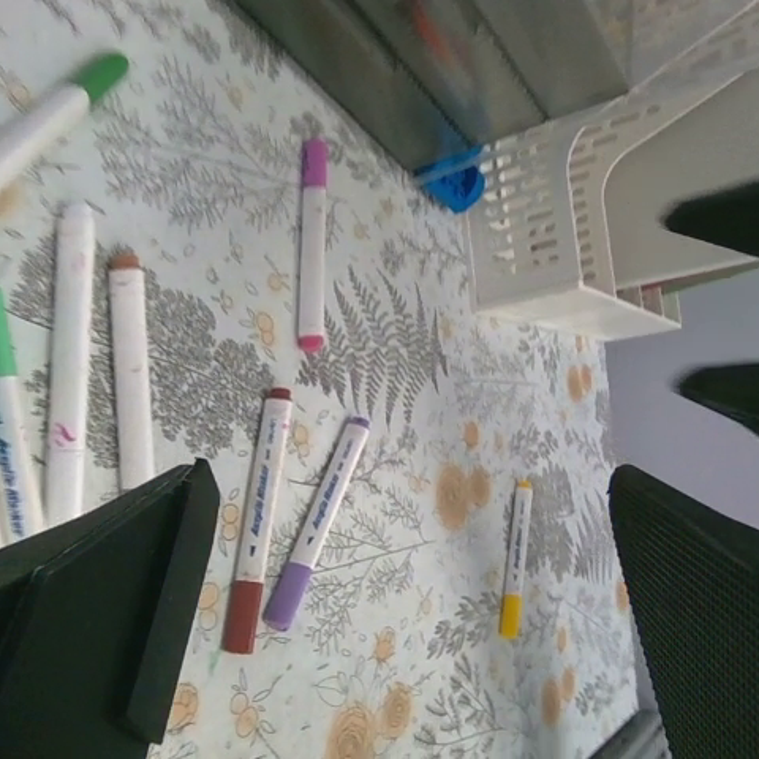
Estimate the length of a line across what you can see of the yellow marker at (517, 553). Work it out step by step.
Real size ~ 12.4 cm
Opposite edges: (507, 638), (526, 481)
Apparent size = sqrt((526 - 507)**2 + (638 - 481)**2) = 158 px
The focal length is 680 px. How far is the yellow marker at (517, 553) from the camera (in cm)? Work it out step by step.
Depth = focal length * real size / apparent size = 680 * 12.4 / 158 = 53.4 cm
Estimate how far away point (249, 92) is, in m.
0.354
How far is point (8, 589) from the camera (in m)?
0.078
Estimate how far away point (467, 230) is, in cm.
53.6
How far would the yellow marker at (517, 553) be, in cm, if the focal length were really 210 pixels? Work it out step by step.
Depth = focal length * real size / apparent size = 210 * 12.4 / 158 = 16.5 cm
